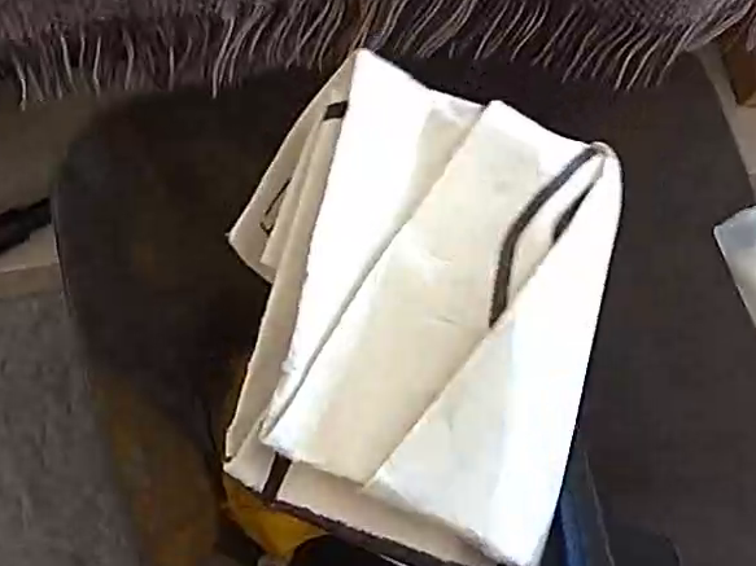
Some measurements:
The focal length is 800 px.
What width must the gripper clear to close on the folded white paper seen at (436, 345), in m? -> Close to 0.037 metres.
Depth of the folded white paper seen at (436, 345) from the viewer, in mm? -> 90 millimetres, roughly.
